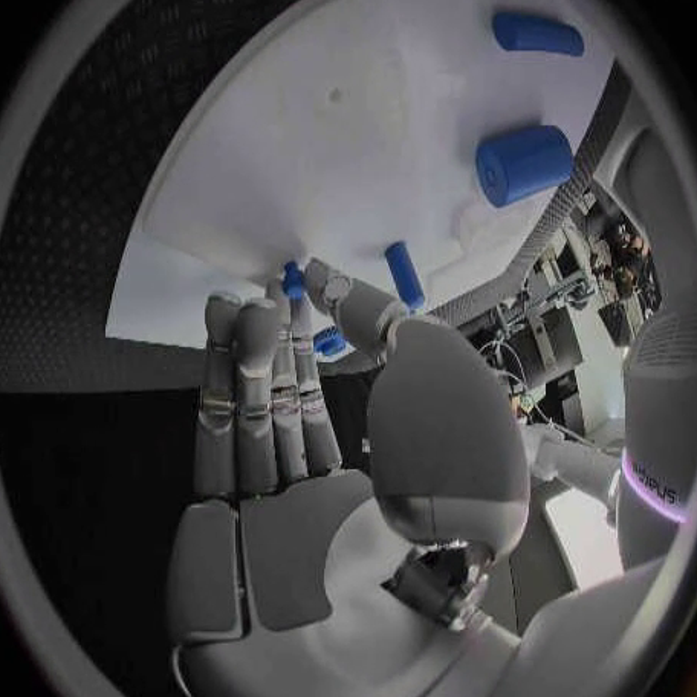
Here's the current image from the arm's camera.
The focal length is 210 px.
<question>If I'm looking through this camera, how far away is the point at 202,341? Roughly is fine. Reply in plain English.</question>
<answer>The camera is separated from the point at 202,341 by 17 cm.</answer>
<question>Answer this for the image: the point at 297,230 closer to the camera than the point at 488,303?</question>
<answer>Yes.</answer>
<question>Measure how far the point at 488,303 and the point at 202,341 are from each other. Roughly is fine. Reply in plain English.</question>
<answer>A string stretched from the point at 488,303 to the point at 202,341 would measure 68 cm.</answer>
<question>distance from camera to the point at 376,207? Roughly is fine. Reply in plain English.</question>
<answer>The camera is separated from the point at 376,207 by 11 cm.</answer>
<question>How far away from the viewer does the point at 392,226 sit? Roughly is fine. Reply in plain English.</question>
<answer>In this image, the depth of the point at 392,226 is roughly 13 cm.</answer>
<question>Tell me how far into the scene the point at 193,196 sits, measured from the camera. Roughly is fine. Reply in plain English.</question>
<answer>The camera is separated from the point at 193,196 by 6 cm.</answer>
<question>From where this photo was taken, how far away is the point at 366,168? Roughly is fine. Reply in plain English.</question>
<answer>Along the camera's viewing axis, the point at 366,168 is 9 cm out.</answer>
